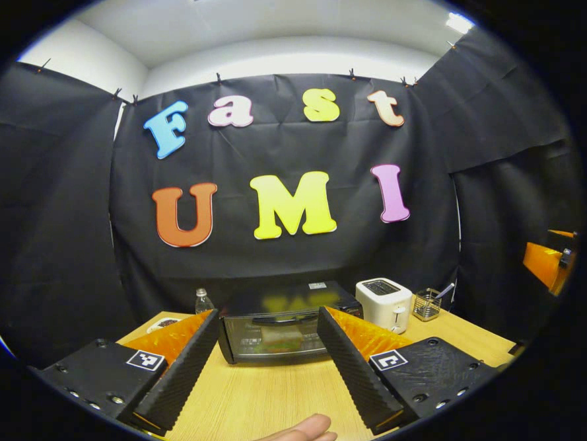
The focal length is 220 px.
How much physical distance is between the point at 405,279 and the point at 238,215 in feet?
2.655

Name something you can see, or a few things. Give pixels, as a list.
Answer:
- table (275, 400)

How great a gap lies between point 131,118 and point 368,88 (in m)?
1.342

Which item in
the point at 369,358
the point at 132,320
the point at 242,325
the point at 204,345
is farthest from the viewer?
the point at 132,320

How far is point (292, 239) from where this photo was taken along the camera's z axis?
820 mm

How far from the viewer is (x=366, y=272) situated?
2.704 ft

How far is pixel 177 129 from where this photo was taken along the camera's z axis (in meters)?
0.827

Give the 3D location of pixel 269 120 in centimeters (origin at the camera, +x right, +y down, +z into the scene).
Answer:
(-10.1, -52.0, 86.5)

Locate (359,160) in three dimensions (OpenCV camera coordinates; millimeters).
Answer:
(293, -292, 860)

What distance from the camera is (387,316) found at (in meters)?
0.447

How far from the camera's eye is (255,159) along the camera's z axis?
0.848 metres

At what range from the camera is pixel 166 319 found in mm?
603

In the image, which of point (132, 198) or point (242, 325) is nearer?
point (242, 325)

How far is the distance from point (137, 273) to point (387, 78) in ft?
6.337

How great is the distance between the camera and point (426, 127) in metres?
0.909

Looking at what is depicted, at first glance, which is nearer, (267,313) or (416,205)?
(267,313)

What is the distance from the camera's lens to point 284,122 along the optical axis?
2.851ft

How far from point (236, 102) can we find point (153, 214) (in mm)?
732
